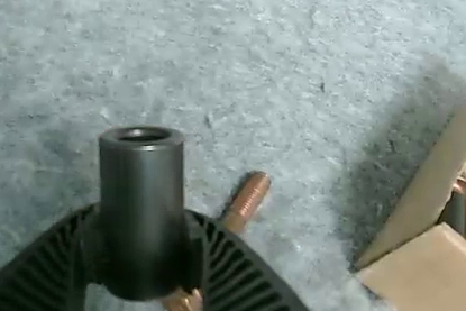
### Find the true width of the black sleeve at (143, 197). In metres, please. Use a full sentence.
The real width of the black sleeve at (143, 197) is roughly 0.020 m.

### Along the viewing direction, how far away is the black sleeve at (143, 197)? In metres, please. Use a full sentence.
The distance between the camera and the black sleeve at (143, 197) comes out to 0.110 m.

